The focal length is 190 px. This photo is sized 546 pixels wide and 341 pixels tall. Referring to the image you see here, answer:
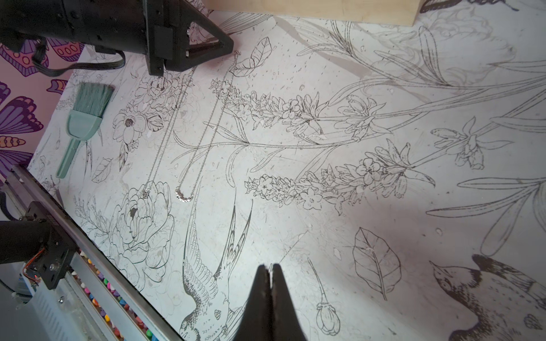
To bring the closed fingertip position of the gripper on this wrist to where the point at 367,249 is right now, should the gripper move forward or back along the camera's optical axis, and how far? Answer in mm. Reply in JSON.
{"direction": "forward", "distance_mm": 65}

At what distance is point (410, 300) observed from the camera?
0.143 meters

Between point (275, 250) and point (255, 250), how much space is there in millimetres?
23

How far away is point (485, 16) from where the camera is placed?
16.3 centimetres

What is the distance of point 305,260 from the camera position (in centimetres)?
17.7

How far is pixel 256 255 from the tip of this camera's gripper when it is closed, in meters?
0.107

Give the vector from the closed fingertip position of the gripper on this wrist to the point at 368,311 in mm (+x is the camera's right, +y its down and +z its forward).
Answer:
(79, 55, 56)

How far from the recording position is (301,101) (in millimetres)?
214

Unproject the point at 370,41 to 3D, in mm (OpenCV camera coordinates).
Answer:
(107, -121, 198)

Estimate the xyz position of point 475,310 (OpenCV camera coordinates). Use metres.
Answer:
(0.140, 0.090, 0.129)

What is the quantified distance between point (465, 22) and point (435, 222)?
16.7 centimetres

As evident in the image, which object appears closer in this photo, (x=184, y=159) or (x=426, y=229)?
(x=426, y=229)

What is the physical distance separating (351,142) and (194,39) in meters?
0.295

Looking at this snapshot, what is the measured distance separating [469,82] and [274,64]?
18.7 centimetres

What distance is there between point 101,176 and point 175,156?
0.567ft

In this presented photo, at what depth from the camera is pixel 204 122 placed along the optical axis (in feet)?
0.874

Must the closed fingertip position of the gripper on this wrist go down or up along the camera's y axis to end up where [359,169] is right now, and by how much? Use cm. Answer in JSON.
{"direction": "up", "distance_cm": 4.8}

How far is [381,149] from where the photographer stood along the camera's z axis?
0.173 m

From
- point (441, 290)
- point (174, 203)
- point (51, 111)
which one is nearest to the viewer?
point (441, 290)

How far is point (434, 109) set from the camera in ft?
0.536

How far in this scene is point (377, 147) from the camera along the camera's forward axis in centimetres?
17.4

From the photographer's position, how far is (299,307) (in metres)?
0.170

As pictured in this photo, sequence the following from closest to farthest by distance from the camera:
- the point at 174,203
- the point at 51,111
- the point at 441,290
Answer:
the point at 441,290 < the point at 174,203 < the point at 51,111

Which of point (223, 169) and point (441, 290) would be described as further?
point (223, 169)

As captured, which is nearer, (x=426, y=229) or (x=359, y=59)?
(x=426, y=229)

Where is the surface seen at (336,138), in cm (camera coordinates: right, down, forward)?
(6.8, -2.7, 19.0)

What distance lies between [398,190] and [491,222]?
0.058 metres
